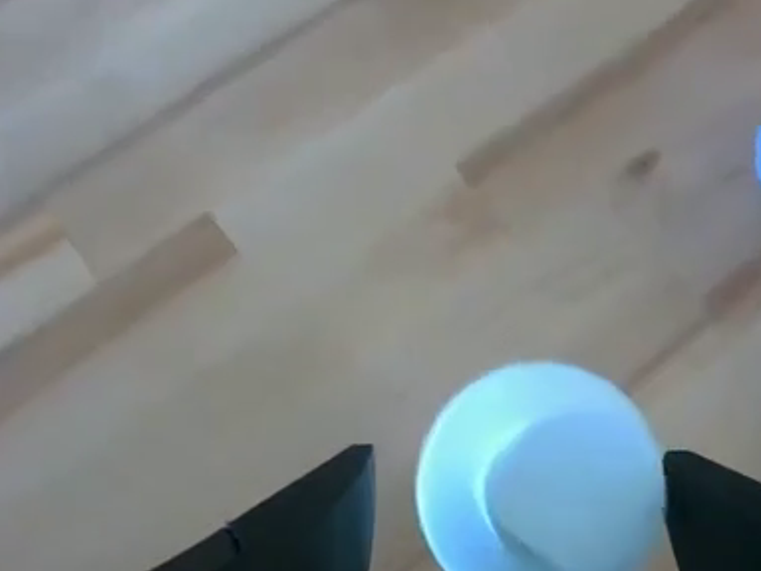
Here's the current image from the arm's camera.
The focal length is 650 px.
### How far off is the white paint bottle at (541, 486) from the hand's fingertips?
1.2 cm

